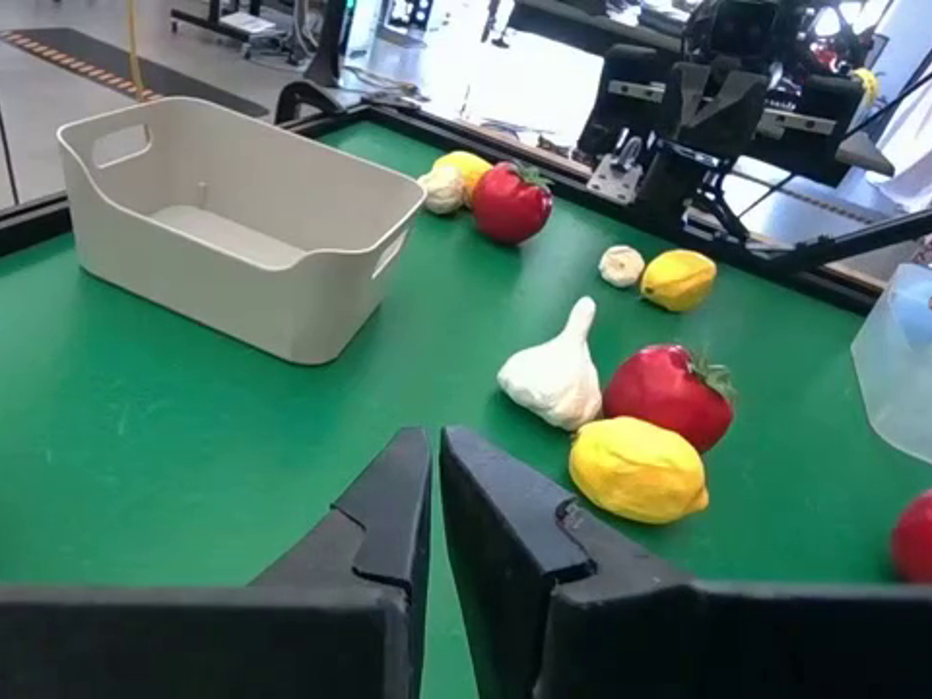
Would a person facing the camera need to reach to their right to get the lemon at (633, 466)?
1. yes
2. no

2

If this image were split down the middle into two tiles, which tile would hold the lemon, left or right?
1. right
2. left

1

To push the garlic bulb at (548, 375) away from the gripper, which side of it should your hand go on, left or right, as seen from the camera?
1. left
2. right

1

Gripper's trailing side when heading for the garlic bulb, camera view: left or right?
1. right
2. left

2

